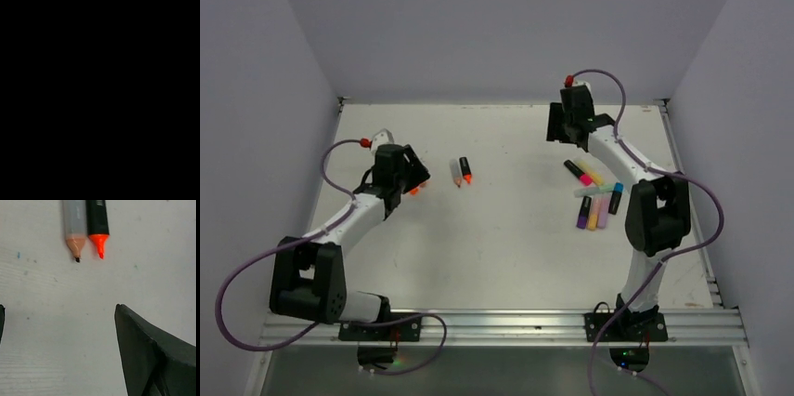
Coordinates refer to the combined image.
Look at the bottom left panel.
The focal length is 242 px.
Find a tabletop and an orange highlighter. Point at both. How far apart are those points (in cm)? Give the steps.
Tabletop: at (60, 279), depth: about 26.4 cm
Orange highlighter: at (96, 208), depth: about 27.8 cm
Gap in the image plane: about 9.1 cm
Depth gap = 27.8 - 26.4 = 1.4 cm
Straight-line distance = sqrt(gap in the image plane^2 + depth gap^2) = sqrt(9.1^2 + 1.4^2) = 9.2 cm
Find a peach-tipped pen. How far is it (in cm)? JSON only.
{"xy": [72, 211], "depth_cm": 26.2}
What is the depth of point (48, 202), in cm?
26.2
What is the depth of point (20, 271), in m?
0.241
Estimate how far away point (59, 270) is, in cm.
26.3
